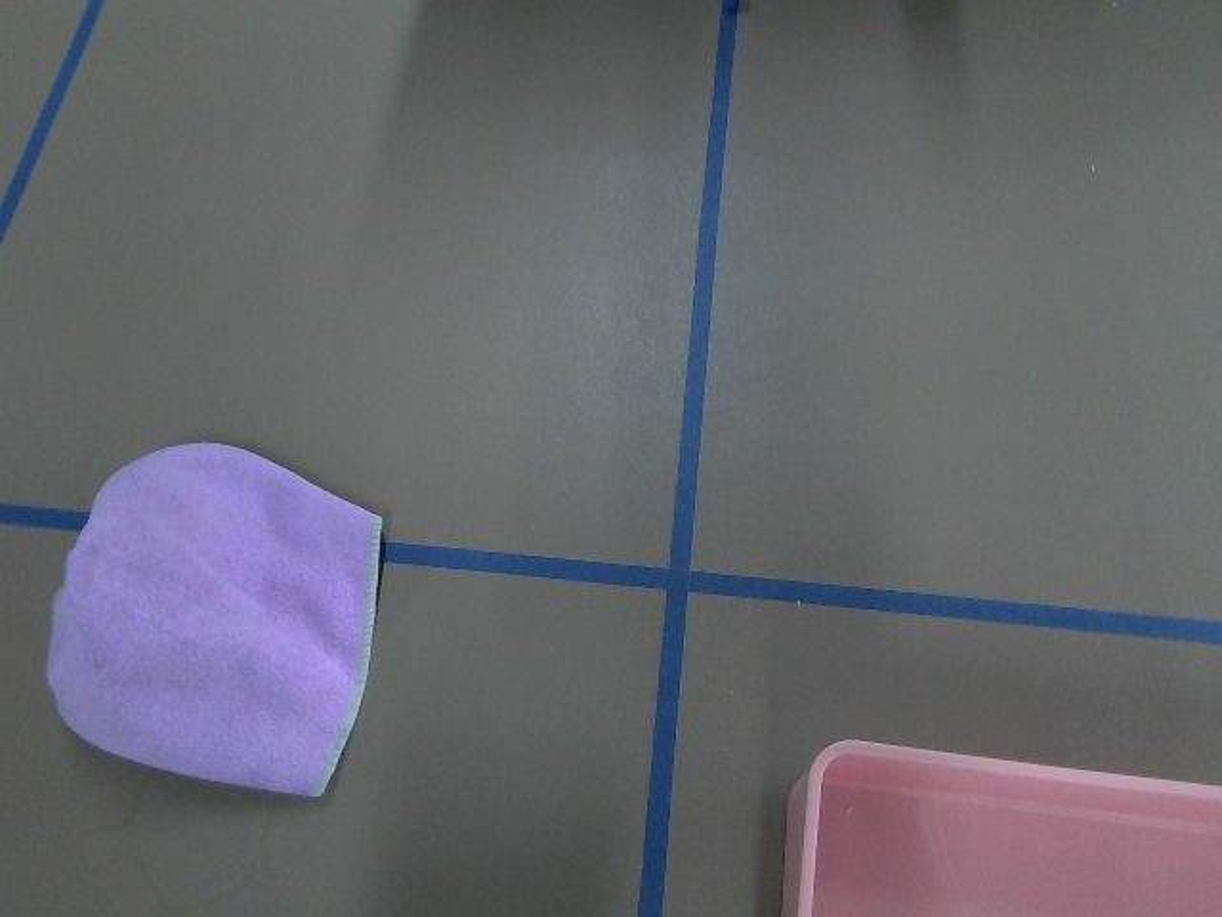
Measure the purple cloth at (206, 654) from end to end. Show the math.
True span ≈ 14.5 cm
Opposite edges: (177, 770), (256, 457)
Span in the image = sqrt((256 - 177)^2 + (770 - 457)^2) = 323 px
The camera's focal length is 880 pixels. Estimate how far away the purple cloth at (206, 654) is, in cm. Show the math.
Depth = focal length * true span / span in the image = 880 * 14.5 / 323 = 39.5 cm
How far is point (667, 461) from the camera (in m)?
0.44
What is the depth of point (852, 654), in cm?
40.5
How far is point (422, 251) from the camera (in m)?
0.49
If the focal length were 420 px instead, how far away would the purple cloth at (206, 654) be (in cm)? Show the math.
Depth = focal length * true span / span in the image = 420 * 14.5 / 323 = 18.9 cm
